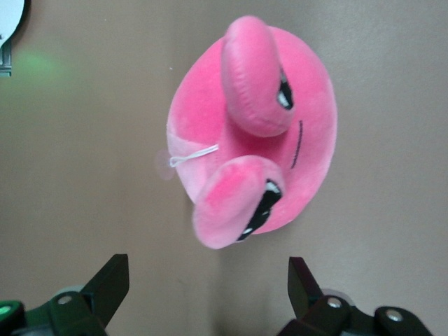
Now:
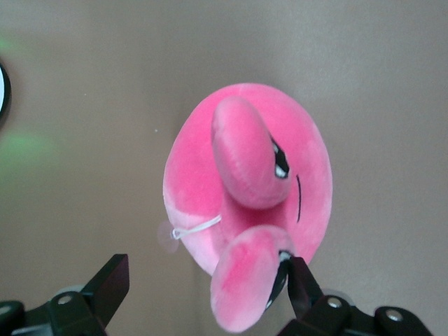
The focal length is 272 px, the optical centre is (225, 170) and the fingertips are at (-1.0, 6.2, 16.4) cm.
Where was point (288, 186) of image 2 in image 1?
[288, 118]
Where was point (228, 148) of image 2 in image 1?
[235, 59]
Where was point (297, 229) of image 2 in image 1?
[290, 175]
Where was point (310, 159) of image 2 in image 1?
[317, 109]
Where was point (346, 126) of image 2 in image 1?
[363, 94]
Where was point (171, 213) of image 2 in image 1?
[171, 140]
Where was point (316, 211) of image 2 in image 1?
[312, 163]
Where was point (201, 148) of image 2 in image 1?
[211, 77]
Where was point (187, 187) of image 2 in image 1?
[191, 115]
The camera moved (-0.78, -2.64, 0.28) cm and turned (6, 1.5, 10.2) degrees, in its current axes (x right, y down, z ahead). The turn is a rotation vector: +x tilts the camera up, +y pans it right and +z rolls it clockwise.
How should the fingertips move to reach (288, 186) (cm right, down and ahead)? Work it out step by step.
In image 1: (288, 118)
Lens distortion: small
Corrected for the turn = (288, 118) rotated by (-6, -1.5, -10.2) degrees = (272, 138)
Disparity in y = 138 - 186 = -48 px
Pixels from centre = 138 - 170 = -32 px
Depth = (focal length * move down - pixels from centre * move ahead) / disparity = (272 * (-2.64) - (-32) * 0.28) / (-48) = (-718.08 - (-8.96)) / (-48) = -709.12 / (-48) = 14.8 cm
Right of the camera = (x - centre x) * depth / focal length = (288 - 225) * 14.8 / 272 = 3.4 cm
Down from the camera = (y - centre y) * depth / focal length = (186 - 170) * 14.8 / 272 = 0.9 cm
Offset = (right, down, depth) - fingertips = (3.4, 0.9, 14.8) - (-1.0, 6.2, 16.4) = (4.4, -5.3, -1.6) cm
Between the fingers? no
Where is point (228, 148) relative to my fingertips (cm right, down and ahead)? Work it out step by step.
In image 1: (235, 59)
Lens distortion: small
Corrected for the turn = (235, 59) rotated by (-6, -1.5, -10.2) degrees = (211, 91)
Disparity in y = 91 - 148 = -57 px
Pixels from centre = 91 - 170 = -79 px
Depth = (focal length * move down - pixels from centre * move ahead) / disparity = (272 * (-2.64) - (-79) * 0.28) / (-57) = (-718.08 - (-22.12)) / (-57) = -695.96 / (-57) = 12.2 cm
Right of the camera = (x - centre x) * depth / focal length = (228 - 225) * 12.2 / 272 = 0.1 cm
Down from the camera = (y - centre y) * depth / focal length = (148 - 170) * 12.2 / 272 = -1.0 cm
Offset = (right, down, depth) - fingertips = (0.1, -1.0, 12.2) - (-1.0, 6.2, 16.4) = (1.1, -7.2, -4.2) cm
Between the fingers? no
